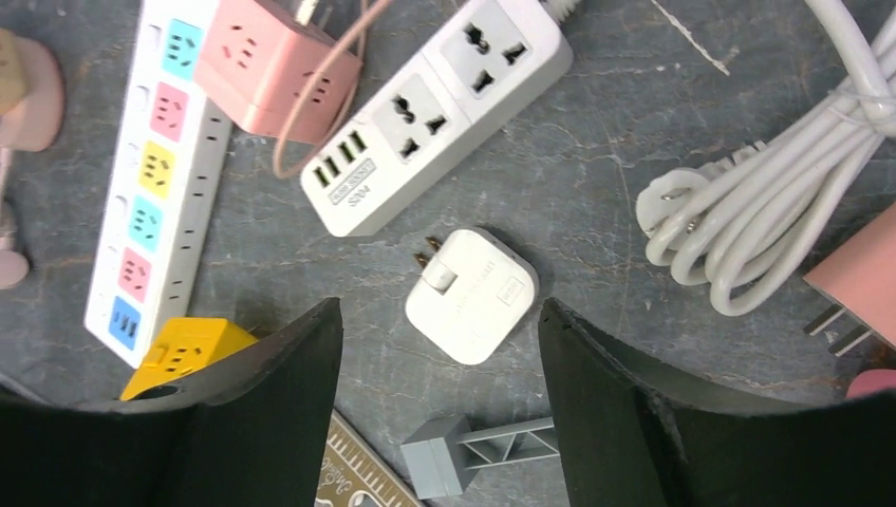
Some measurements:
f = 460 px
How far must the jaws travel forward to reach the level of the plug at (x=471, y=298), in millimetres? Roughly is fine.

52 millimeters

gripper axis vs the plug at (x=471, y=298): inside 30 millimeters? (yes/no)

no

The pink round socket at (x=872, y=379) left of the gripper? (yes/no)

no

How much distance separates the camera from the pink round socket at (x=872, y=379), in millimetres? Roughly is fine.

175 millimeters

